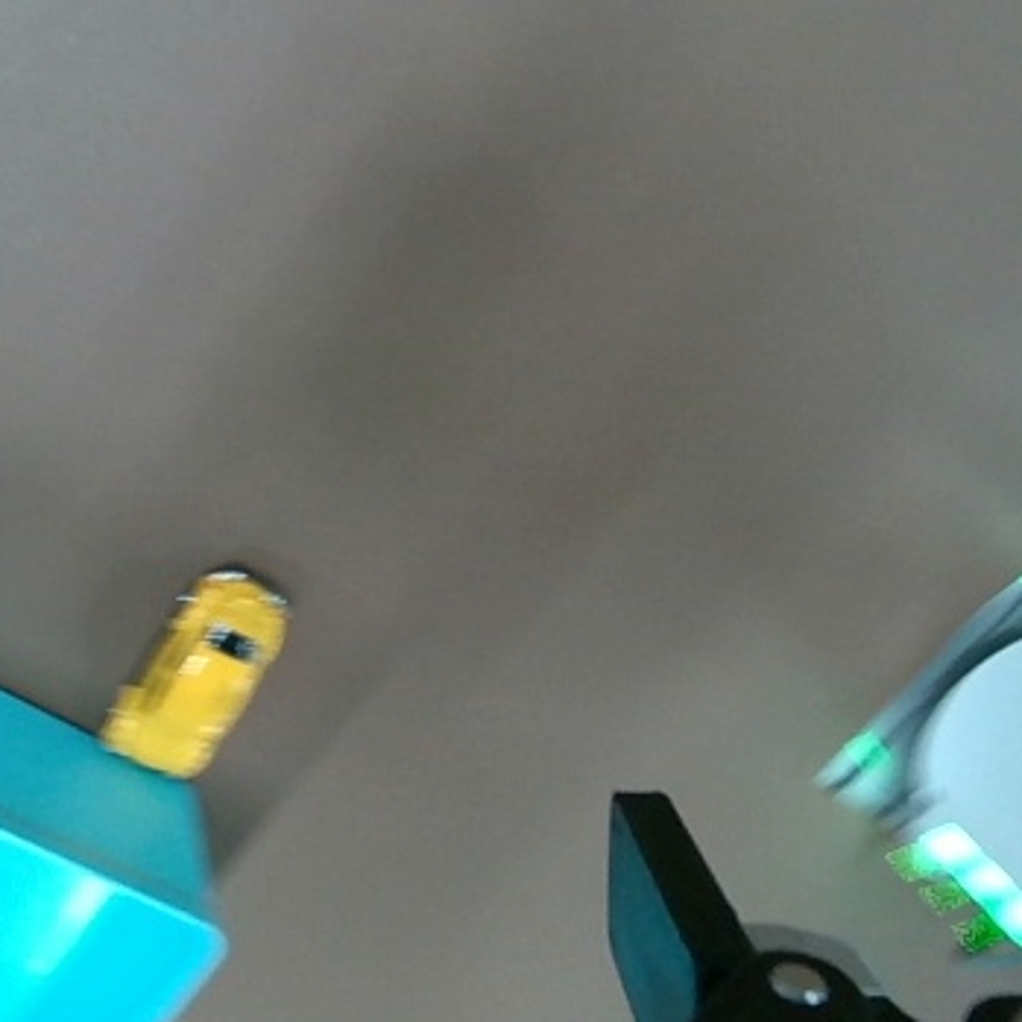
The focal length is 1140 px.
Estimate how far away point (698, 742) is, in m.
0.589
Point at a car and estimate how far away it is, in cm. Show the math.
Pixel: (226, 633)
Edges: (159, 646), (248, 703)
Apparent size = √((248 − 159)² + (703 − 646)²) = 106 px
True size ≈ 4.8 cm
Depth = focal length × true size / apparent size = 1140 × 4.8 / 106 = 51.6 cm
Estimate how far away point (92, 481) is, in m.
0.499
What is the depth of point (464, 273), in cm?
49.0
